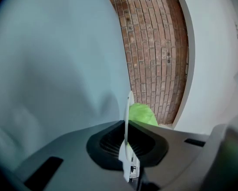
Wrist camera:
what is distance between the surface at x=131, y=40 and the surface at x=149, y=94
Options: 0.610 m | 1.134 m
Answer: 0.610 m
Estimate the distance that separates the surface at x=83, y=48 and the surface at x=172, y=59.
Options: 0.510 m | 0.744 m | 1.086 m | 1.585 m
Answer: 0.744 m
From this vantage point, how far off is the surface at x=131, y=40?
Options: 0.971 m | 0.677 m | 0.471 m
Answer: 0.471 m
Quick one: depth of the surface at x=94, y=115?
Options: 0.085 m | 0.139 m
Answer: 0.139 m
